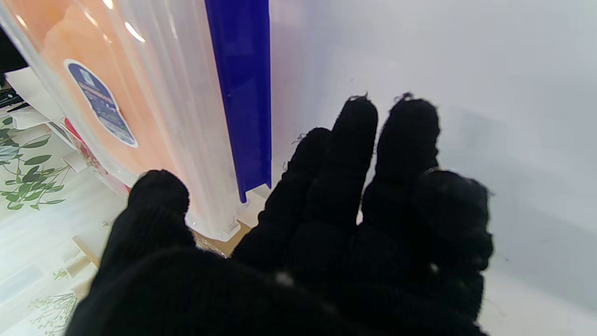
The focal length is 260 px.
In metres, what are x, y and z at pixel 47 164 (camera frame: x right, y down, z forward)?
(-0.666, -0.003, 0.663)

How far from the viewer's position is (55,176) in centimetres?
64.8

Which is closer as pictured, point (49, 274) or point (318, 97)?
point (318, 97)

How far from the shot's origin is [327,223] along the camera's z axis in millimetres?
100

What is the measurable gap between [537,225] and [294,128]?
0.15 m

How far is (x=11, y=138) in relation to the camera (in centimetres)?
67.9

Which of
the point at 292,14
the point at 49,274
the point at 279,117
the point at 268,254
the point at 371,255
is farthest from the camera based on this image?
the point at 49,274

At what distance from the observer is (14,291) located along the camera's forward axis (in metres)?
0.47

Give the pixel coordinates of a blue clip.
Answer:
(242, 93)

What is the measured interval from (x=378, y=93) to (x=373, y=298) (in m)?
0.10

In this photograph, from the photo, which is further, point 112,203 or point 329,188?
point 112,203

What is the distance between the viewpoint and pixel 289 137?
0.628ft

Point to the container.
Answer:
(140,93)

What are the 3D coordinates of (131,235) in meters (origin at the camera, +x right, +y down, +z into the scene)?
(-0.059, 0.024, 0.088)

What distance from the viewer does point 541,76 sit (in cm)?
9.5

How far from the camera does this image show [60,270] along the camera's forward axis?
509 mm

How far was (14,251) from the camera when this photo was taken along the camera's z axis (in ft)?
1.71

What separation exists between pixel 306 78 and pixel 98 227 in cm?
67.2
